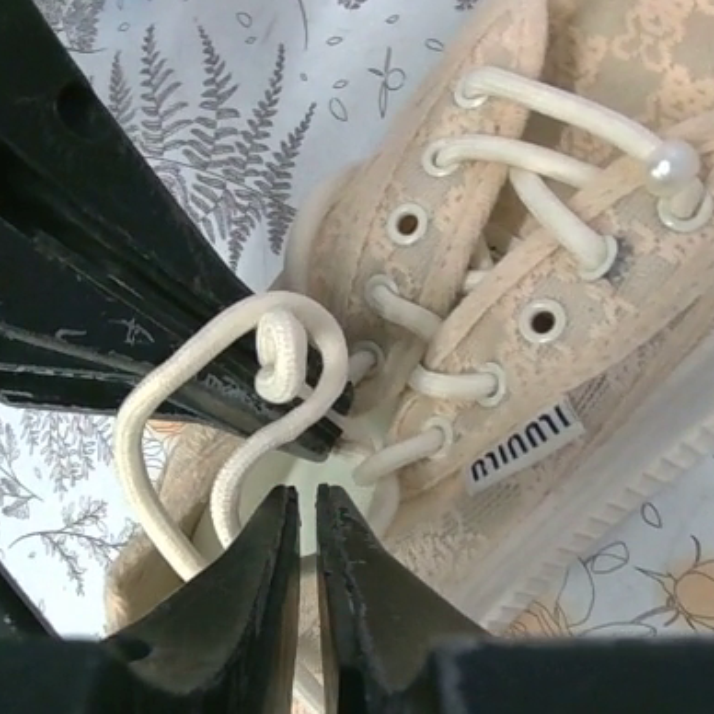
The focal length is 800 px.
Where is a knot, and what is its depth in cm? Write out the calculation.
Pixel: (278, 330)
Endpoints: (280, 309), (283, 401)
Span in pixels = √((283 − 280)² + (401 − 309)²) = 92 px
True span ≈ 1.6 cm
Depth = focal length × true span ÷ span in pixels = 800 × 1.6 ÷ 92 = 13.9 cm
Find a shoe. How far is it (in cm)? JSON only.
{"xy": [668, 172], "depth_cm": 13.4}
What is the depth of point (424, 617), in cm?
8.5
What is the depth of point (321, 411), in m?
0.14
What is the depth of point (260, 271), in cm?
26.4
